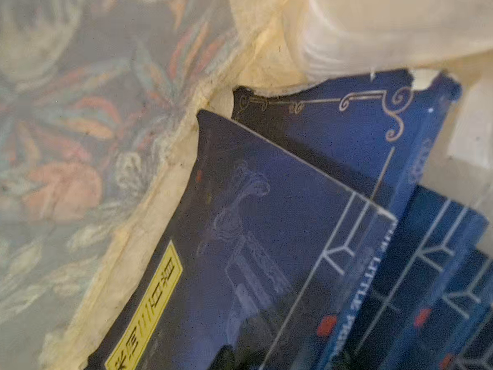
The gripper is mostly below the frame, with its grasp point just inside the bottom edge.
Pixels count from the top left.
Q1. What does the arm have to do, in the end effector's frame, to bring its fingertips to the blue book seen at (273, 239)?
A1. left by 0.6 cm / up by 3.7 cm / forward by 1.7 cm

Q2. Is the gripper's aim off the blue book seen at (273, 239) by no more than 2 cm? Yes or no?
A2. no

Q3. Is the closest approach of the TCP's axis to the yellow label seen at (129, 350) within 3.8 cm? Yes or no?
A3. no

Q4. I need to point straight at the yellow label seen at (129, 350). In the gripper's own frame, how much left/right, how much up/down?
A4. left by 7.8 cm / down by 3.0 cm

